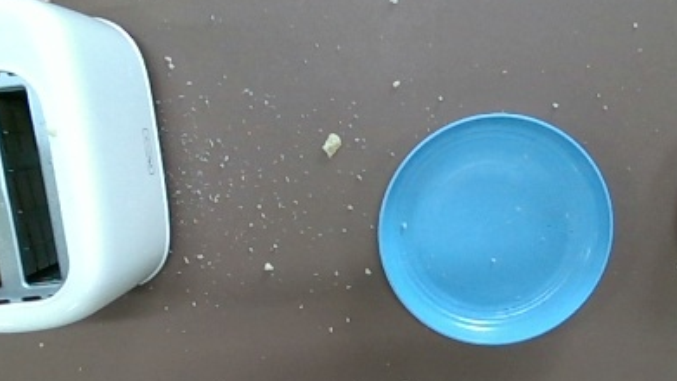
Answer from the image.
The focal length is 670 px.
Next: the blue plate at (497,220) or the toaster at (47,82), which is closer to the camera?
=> The toaster is closest.
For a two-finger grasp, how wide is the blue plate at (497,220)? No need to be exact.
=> Close to 19 cm.
